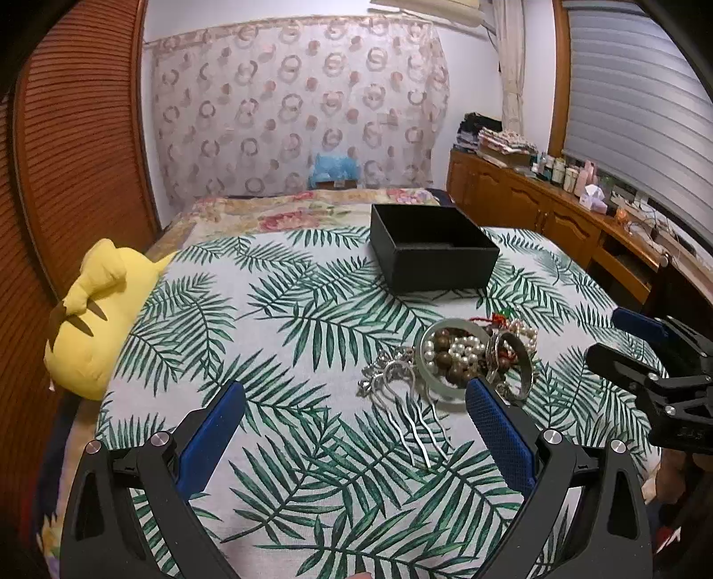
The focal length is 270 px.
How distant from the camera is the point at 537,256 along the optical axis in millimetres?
395

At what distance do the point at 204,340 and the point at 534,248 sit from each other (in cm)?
52.3

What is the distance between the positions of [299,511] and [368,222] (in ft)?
3.68

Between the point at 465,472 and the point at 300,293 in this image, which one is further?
the point at 300,293

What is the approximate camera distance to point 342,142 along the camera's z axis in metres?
1.85

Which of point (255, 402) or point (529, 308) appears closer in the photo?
point (255, 402)

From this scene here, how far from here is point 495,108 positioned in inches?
65.52

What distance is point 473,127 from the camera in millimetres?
1678

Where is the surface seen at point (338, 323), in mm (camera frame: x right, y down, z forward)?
(-17, 19, 262)

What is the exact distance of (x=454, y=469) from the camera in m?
0.16

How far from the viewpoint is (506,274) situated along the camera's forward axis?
342 mm

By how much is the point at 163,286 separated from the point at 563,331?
50.7cm

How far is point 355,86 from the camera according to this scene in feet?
5.13

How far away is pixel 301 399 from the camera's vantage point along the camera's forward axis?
0.20m

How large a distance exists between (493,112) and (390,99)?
91.9cm

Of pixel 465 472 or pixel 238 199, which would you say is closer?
pixel 465 472

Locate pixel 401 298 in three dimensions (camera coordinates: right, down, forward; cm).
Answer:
(4.9, -0.5, 29.4)
